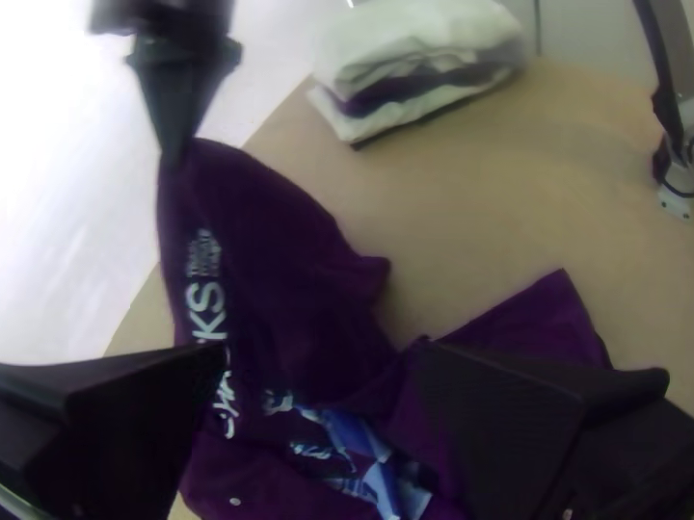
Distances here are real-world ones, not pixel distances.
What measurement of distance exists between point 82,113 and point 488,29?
2.092 feet

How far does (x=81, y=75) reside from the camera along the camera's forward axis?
34.7cm

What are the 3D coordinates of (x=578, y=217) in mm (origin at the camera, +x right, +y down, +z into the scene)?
(256, -48, 299)

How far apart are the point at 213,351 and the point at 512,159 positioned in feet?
1.302

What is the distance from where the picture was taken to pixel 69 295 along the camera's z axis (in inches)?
17.25

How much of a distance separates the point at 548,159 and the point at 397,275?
24.7cm

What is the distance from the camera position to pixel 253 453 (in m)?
0.244

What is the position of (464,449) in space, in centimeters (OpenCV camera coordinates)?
(3.4, 5.2, 7.8)

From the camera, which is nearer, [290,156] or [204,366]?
[204,366]

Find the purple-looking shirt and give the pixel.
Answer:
(288,279)

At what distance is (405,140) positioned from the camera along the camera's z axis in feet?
1.431

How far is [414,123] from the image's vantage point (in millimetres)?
446

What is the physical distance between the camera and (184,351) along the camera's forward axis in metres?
0.080

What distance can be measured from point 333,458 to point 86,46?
0.668 meters

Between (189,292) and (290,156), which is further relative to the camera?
(290,156)

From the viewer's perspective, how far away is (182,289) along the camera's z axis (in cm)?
20.7

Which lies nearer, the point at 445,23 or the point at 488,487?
the point at 488,487

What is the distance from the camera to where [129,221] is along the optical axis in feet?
1.673
